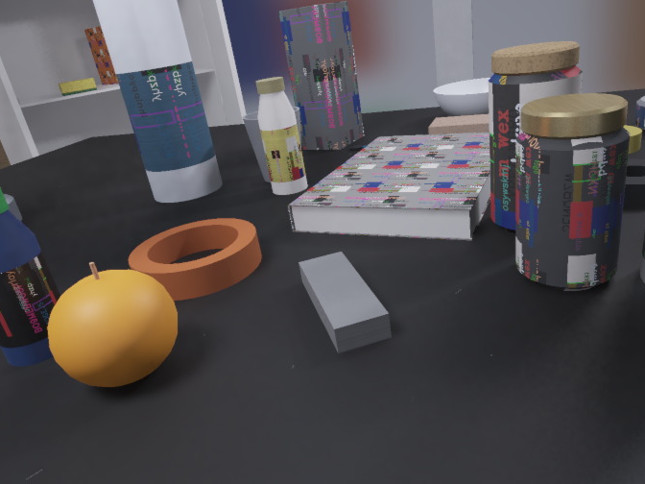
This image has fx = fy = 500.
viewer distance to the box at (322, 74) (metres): 0.700
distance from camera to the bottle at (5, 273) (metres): 0.314
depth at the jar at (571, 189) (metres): 0.282
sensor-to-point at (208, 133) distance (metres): 0.634
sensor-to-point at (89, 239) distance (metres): 0.548
